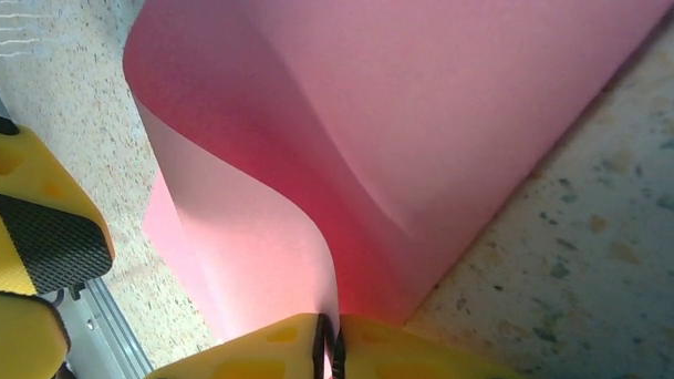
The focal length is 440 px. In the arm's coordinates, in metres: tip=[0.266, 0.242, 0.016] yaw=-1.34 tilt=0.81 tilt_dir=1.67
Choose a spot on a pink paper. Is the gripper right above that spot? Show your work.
Pink paper: at (384, 60)
Going straight down, the gripper lands at: (358, 313)
Gap right in the picture ≈ 0.006 m
Gap up in the picture ≈ 0.057 m
Picture right, in the arm's axes = (cos(yaw), sin(yaw)) = (cos(-1.34), sin(-1.34)) = (0.229, -0.973)
Picture up, in the arm's axes = (-sin(yaw), cos(yaw)) = (0.973, 0.229)
Move = gap right * picture right + gap up * picture up = 0.006 * (0.229, -0.973) + 0.057 * (0.973, 0.229) = (0.057, 0.007) m
Target = tip + move = (0.266, 0.242) + (0.057, 0.007) = (0.323, 0.249) m
Distance to move = sqrt(0.057^2 + 0.007^2) = 0.057 m
Lined up (within 0.02 m)? 0.057 >= 0.02, so no
